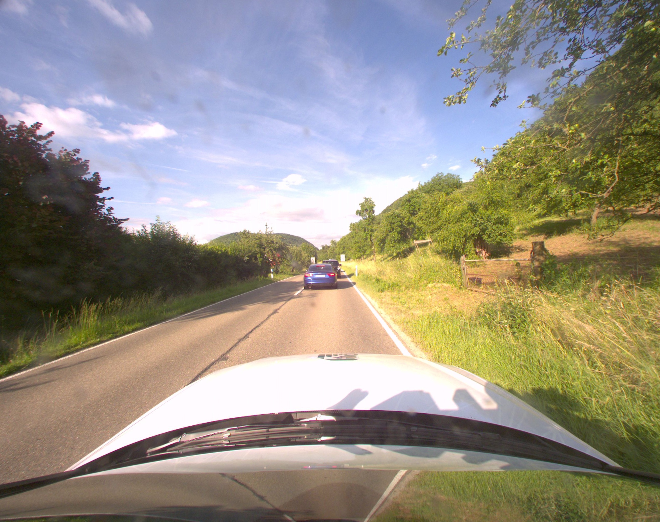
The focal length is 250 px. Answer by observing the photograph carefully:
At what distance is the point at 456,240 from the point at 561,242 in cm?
752

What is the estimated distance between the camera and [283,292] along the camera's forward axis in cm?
1248

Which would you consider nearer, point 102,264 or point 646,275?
point 646,275

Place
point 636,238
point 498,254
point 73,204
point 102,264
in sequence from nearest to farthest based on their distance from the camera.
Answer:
point 73,204 < point 102,264 < point 636,238 < point 498,254

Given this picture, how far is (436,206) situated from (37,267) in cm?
1868

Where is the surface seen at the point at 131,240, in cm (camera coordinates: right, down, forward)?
(-989, -92, 1199)

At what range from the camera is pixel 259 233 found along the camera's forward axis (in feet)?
107

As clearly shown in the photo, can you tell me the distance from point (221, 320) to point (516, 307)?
6801 mm

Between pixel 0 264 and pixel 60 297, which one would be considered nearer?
pixel 0 264

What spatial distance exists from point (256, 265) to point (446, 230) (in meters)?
17.9

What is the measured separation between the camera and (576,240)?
50.2ft

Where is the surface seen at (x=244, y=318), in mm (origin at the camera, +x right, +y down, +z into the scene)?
(-2478, 1596, 6808)

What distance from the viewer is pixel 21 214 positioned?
6352mm

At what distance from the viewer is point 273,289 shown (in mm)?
14132

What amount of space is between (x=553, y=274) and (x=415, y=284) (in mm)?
6081

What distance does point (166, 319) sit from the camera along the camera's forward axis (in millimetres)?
7300

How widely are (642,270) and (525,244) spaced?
53.5 feet

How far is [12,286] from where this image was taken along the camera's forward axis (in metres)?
6.28

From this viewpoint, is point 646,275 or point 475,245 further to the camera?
point 475,245

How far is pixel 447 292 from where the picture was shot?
9.36 meters

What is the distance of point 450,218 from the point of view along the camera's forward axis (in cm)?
1583

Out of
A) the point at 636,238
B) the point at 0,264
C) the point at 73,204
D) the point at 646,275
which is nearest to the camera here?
the point at 646,275

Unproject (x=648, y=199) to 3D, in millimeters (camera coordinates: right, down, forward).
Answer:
(5003, -941, 3940)
